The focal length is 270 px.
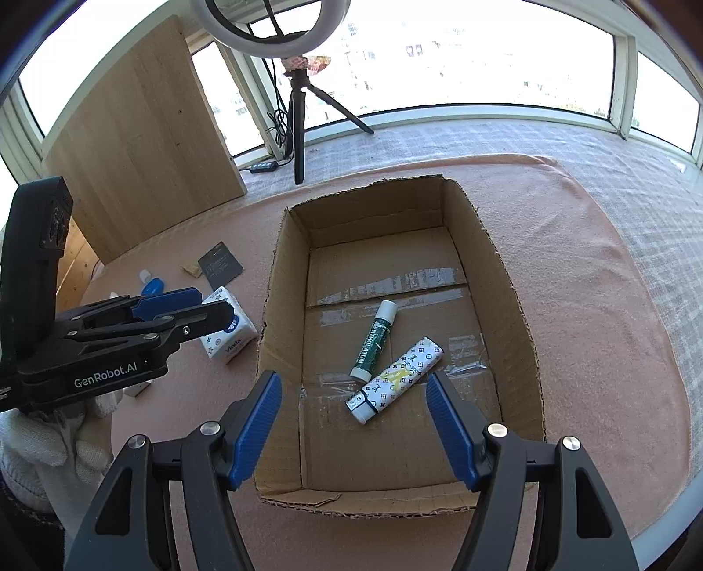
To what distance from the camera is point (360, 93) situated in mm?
430

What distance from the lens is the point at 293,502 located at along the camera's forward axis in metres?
0.123

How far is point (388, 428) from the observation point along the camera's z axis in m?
0.184

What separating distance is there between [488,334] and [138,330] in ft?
0.760

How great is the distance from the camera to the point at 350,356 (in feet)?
0.736

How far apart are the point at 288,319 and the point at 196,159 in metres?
0.385

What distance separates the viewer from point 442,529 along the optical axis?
0.451ft

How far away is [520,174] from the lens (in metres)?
0.302

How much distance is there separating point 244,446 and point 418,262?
0.227 metres

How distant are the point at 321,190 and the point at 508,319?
31.3 centimetres

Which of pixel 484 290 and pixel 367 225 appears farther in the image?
pixel 367 225

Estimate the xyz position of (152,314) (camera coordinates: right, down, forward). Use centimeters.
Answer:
(-14.8, 0.7, 16.0)

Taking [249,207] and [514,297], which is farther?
[249,207]

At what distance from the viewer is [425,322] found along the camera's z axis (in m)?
0.224

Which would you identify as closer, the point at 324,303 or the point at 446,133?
the point at 324,303

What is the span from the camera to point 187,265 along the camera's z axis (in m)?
0.352

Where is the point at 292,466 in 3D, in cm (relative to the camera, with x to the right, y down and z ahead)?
(-4.5, 12.0, 17.3)

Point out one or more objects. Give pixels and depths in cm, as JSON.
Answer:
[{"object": "tissue pack", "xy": [226, 338], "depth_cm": 23.9}]
